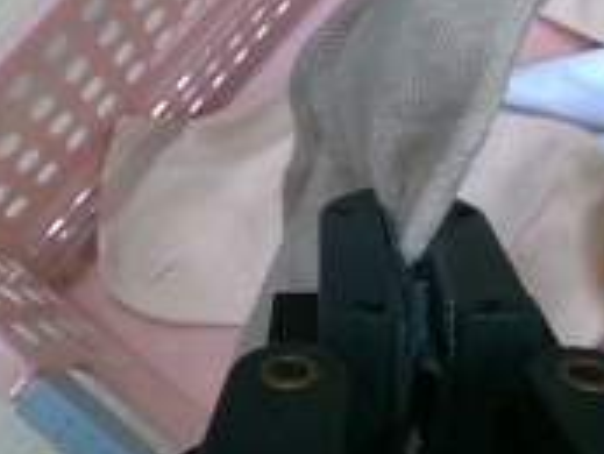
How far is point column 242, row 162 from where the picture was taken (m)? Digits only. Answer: 0.267
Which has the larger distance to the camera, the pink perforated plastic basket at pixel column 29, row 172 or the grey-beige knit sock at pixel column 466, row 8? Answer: pink perforated plastic basket
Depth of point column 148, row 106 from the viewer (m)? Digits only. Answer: 0.274
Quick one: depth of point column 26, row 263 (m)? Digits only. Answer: 0.259
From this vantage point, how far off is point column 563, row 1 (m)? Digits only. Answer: 0.276
